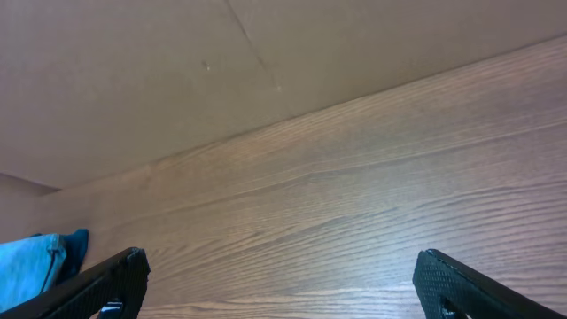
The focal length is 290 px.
Q1. Less than 7 inches from the camera: is that where point (536, 270) is? (Y/N)
A1. N

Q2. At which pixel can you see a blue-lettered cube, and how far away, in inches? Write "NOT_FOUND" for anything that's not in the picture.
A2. NOT_FOUND

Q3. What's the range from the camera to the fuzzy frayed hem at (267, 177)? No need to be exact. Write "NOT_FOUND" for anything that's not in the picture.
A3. NOT_FOUND

